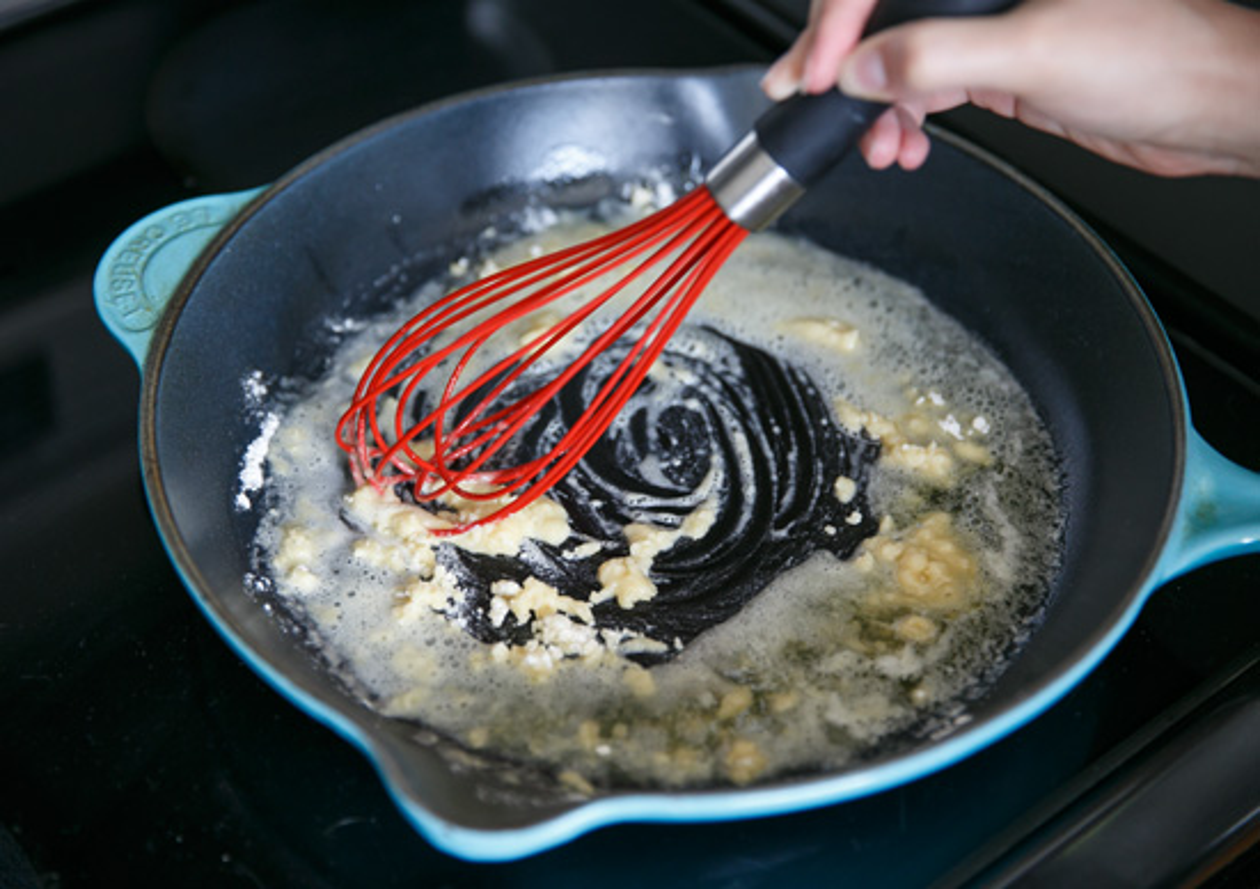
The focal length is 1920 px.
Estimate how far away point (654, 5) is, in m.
0.688
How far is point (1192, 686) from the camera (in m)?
0.485
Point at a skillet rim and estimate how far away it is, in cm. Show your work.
Pixel: (663, 798)
Edge pixels: (150, 496), (1167, 532)
Apparent size = sqrt((1167 - 150)**2 + (532 - 496)**2) = 1018 px
True size ~ 23.3 cm
Distance = focal length * true size / apparent size = 1920 * 23.3 / 1018 = 43.9 cm
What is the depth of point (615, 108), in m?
0.612
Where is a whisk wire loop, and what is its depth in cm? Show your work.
Pixel: (489, 395)
Edge pixels: (360, 482), (727, 221)
Apparent size = sqrt((727 - 360)**2 + (482 - 221)**2) = 450 px
True size ~ 12.3 cm
Distance = focal length * true size / apparent size = 1920 * 12.3 / 450 = 52.5 cm
